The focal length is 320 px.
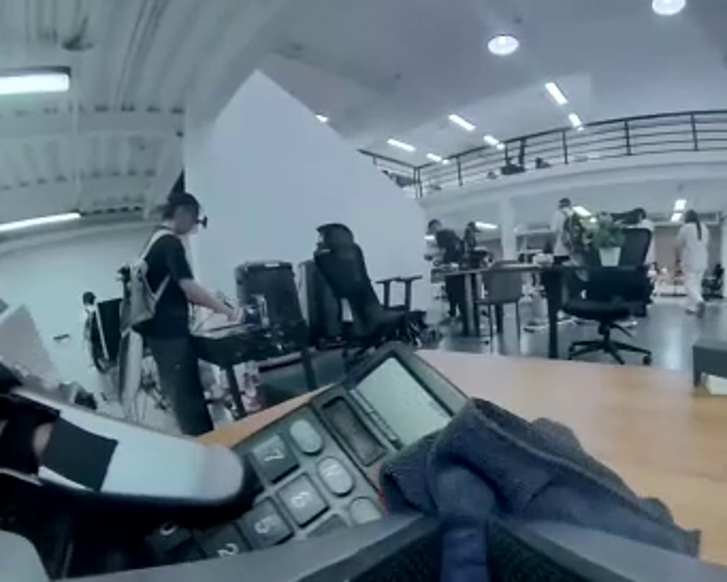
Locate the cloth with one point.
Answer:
(502, 485)

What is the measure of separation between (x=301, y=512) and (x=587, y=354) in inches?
100.14

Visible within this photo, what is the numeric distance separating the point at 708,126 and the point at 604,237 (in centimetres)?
555.5

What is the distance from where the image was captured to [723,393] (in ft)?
1.128

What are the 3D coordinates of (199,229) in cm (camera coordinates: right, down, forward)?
(-158.1, -61.6, 319.0)

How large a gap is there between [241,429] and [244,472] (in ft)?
2.091

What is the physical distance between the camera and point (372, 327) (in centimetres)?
228.1

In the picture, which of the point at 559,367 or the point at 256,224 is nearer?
the point at 559,367

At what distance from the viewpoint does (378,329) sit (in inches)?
91.20

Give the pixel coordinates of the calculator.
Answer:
[322,450]

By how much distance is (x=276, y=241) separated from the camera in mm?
3830

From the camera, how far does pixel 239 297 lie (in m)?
3.373

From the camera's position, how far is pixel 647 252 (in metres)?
1.719

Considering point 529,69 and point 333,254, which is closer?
point 333,254

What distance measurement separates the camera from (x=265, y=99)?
3.792 meters

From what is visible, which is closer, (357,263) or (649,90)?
(357,263)

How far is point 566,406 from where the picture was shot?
487 mm

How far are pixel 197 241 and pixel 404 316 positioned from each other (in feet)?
7.046

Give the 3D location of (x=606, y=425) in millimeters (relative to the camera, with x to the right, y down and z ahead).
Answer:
(381, 207, 382)
